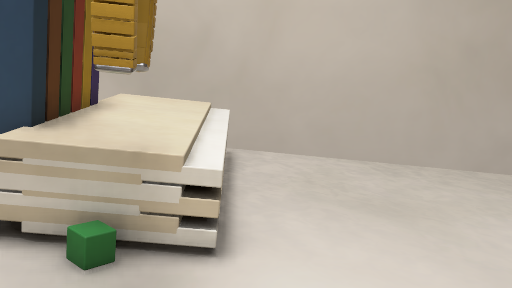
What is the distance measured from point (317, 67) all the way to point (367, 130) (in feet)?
0.80

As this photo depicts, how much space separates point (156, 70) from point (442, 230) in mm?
955

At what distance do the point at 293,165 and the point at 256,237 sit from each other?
16.69 inches

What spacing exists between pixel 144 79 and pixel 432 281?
3.503 feet

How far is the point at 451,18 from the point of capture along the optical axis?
4.536 ft

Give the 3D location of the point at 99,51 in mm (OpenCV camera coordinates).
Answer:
(-116, -68, 352)

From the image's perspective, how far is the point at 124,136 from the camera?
0.54m

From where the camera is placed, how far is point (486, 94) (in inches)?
56.24

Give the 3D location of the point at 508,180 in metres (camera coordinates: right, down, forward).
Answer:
(0.563, 0.081, 1.064)

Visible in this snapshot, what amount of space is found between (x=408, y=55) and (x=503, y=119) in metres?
0.36

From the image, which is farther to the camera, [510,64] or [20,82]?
[510,64]

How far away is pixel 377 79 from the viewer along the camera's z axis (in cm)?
140.7

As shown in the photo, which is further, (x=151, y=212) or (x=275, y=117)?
(x=275, y=117)

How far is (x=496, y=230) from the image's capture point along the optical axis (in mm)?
697

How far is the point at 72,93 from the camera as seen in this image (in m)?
0.67

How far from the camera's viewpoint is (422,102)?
1425mm

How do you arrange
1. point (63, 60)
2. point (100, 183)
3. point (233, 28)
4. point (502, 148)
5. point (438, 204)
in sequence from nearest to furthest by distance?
point (100, 183) < point (63, 60) < point (438, 204) < point (233, 28) < point (502, 148)

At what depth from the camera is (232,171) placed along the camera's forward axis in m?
0.88

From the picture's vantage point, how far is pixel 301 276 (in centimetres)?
48.0

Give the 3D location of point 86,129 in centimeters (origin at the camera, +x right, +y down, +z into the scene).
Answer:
(-19.9, -1.7, 56.0)

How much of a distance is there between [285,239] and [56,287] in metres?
0.27

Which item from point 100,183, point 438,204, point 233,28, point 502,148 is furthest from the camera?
point 502,148

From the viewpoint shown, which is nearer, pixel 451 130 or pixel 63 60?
pixel 63 60
